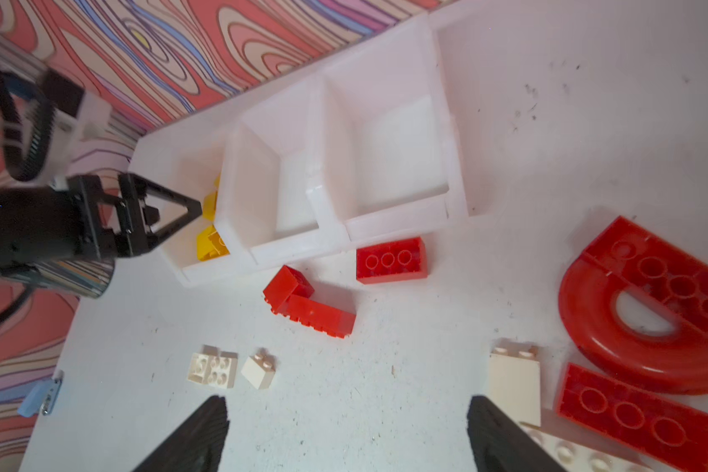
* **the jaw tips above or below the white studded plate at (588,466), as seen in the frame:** above
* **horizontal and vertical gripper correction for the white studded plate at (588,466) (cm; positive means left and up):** -14.6, -9.3
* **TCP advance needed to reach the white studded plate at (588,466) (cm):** 3.1
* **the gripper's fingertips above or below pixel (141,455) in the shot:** above
